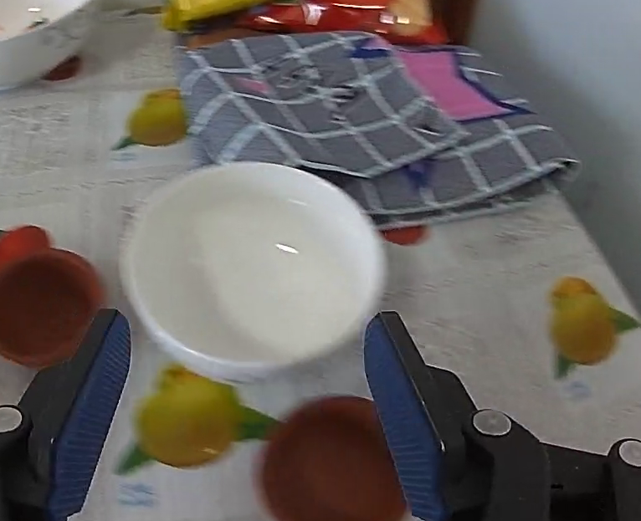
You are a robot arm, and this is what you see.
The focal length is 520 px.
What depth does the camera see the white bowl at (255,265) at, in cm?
27.7 cm
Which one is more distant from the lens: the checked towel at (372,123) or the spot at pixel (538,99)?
The spot at pixel (538,99)
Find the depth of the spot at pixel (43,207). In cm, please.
31.2 cm
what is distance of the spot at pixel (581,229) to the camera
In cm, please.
36.0 cm
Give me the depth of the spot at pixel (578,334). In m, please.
0.301 m
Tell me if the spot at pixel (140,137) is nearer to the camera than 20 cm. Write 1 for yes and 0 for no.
0
